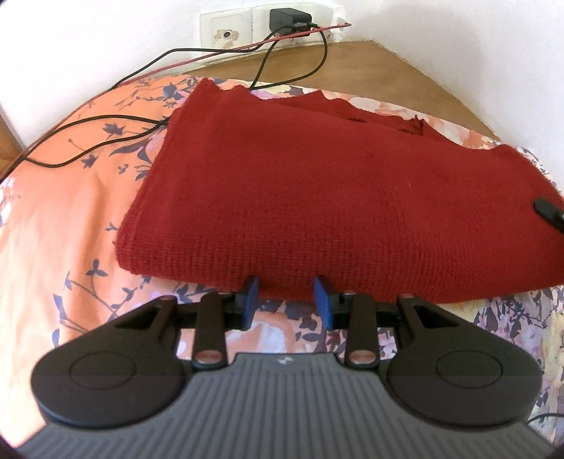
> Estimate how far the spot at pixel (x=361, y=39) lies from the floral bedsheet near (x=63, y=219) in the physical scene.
The distance is about 26.3 inches.
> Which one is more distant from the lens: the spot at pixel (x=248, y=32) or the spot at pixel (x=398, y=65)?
The spot at pixel (x=398, y=65) is further away.
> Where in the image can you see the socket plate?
(x=225, y=26)
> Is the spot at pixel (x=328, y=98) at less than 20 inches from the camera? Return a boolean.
True
